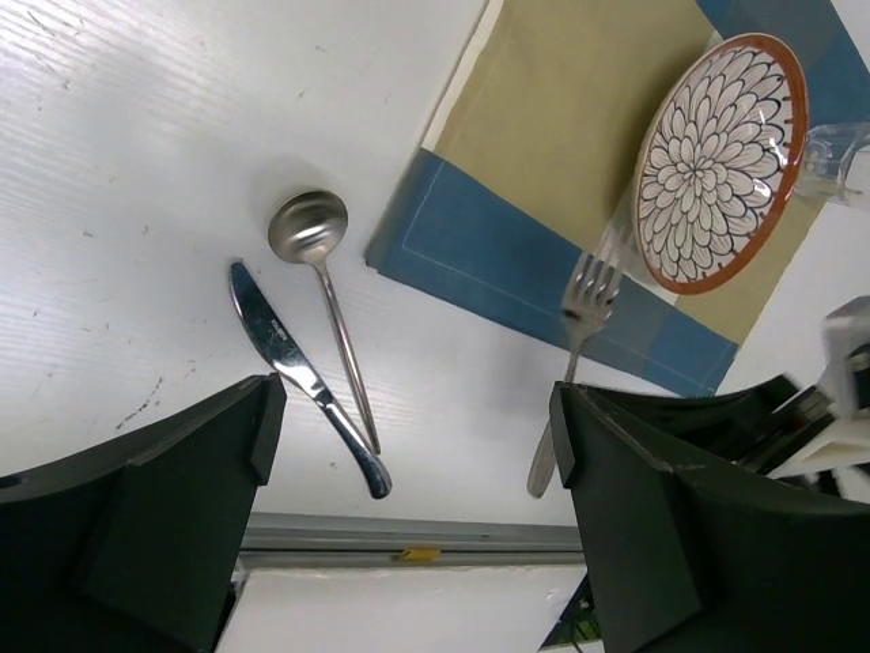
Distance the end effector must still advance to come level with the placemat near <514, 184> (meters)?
0.24 meters.
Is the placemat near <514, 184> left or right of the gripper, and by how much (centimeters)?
For the placemat near <514, 184>: 6 centimeters right.
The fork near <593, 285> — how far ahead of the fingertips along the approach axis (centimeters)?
I'd say 23 centimeters.
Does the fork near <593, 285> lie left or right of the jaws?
Going by the photo, right.
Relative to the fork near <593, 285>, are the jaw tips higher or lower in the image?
The jaw tips are lower in the image.
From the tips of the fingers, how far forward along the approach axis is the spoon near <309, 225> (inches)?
The spoon near <309, 225> is 6 inches ahead.
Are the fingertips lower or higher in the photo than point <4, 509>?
The fingertips are higher in the photo.
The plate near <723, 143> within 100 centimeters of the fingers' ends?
Yep
